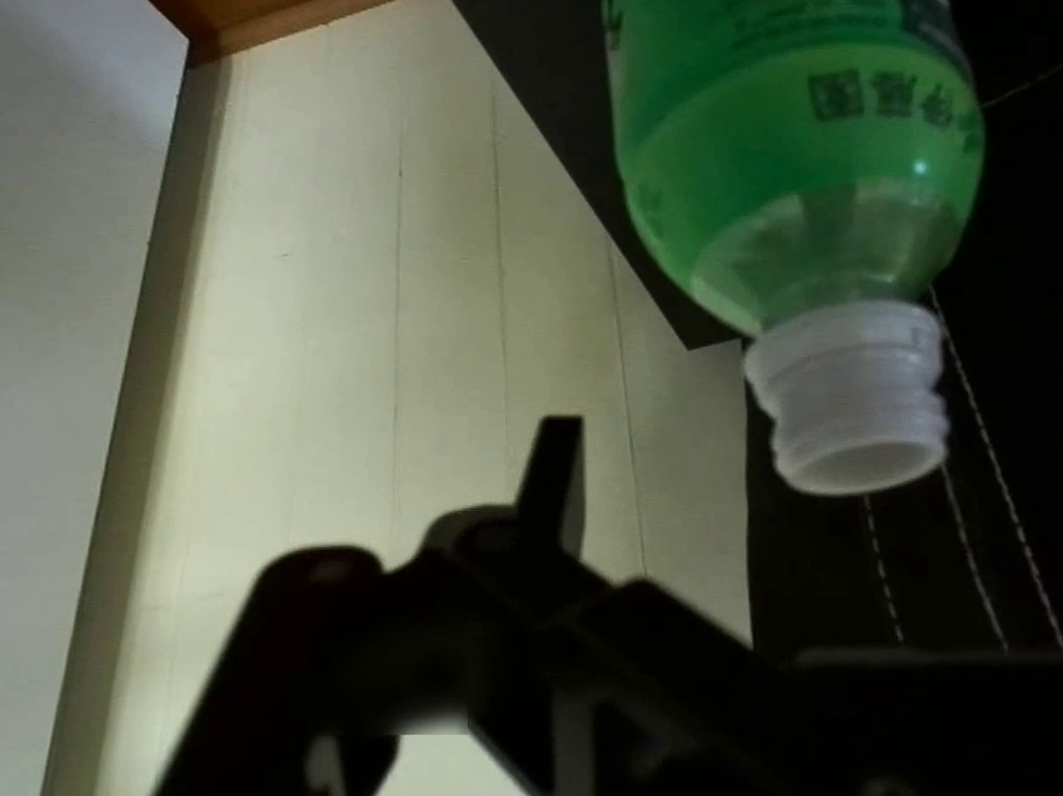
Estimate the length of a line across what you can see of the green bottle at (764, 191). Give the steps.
Real size ≈ 5.9 cm
Endpoints: (628, 204), (980, 171)
Size in pixels = √((980 - 628)² + (204 - 171)²) = 354 px
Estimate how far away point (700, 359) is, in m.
0.56
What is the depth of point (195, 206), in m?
0.77
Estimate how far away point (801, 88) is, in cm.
13.7
